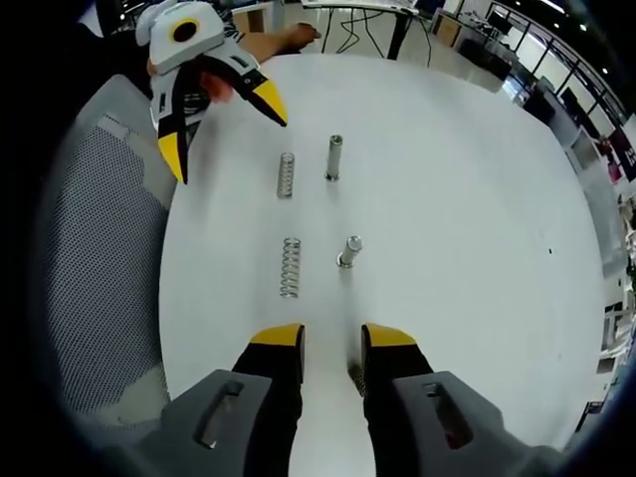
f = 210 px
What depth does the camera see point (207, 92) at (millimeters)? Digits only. 171
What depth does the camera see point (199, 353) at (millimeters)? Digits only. 161
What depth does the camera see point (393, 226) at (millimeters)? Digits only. 206
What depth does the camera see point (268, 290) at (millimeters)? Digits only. 185
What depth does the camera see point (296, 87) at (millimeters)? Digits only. 289
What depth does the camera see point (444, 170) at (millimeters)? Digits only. 234
